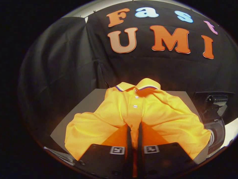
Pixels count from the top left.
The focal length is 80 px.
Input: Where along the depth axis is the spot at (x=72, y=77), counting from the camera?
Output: 689 millimetres
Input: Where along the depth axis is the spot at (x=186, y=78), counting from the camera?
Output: 586 millimetres
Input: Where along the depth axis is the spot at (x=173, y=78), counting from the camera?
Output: 657 millimetres
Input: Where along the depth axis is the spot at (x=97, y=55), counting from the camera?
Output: 820 millimetres
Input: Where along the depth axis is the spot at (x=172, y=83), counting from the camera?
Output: 687 millimetres
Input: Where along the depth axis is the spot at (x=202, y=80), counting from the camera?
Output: 485 millimetres
